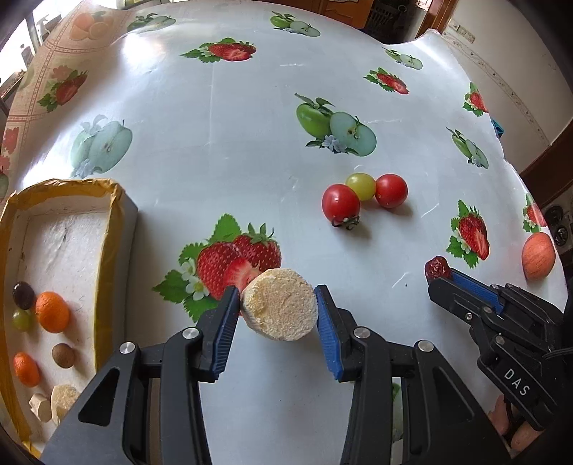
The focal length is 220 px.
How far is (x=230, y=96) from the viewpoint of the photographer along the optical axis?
0.186 m

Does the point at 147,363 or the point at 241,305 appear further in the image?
the point at 241,305

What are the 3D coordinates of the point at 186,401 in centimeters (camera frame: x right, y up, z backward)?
(-2.5, -4.7, -4.5)

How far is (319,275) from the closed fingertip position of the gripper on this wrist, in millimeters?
41

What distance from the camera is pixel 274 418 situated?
111 millimetres

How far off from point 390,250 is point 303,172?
3.89 inches

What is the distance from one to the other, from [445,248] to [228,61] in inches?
12.30

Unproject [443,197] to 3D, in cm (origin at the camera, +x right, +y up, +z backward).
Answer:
(18.6, 4.2, -18.8)

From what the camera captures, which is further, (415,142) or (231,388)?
(415,142)

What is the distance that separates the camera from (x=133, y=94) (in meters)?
0.171

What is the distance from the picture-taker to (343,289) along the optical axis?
0.151 metres

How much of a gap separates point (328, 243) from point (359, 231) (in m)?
0.029

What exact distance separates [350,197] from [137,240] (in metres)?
0.166

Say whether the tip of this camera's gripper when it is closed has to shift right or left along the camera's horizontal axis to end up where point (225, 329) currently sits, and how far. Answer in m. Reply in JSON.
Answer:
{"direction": "left", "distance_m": 0.021}

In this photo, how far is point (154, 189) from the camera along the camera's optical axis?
0.161m

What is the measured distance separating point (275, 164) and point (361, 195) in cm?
7.6

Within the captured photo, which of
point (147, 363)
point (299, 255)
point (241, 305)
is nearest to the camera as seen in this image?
point (147, 363)

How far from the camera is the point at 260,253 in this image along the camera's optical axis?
0.515 feet

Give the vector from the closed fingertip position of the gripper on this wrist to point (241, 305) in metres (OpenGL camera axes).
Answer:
(-0.017, -0.001, 0.025)

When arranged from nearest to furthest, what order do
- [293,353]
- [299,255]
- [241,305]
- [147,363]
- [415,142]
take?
[147,363], [241,305], [293,353], [299,255], [415,142]

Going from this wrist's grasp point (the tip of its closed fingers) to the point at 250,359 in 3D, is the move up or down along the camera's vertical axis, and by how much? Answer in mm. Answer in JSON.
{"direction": "down", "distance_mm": 48}

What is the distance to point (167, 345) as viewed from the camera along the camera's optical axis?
0.068 metres

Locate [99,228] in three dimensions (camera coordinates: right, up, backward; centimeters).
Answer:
(-15.1, 0.5, -14.4)

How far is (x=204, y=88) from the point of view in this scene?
18.3cm

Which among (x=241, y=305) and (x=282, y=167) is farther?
(x=282, y=167)

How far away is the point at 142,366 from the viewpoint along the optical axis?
0.198ft

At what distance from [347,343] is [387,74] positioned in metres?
0.403
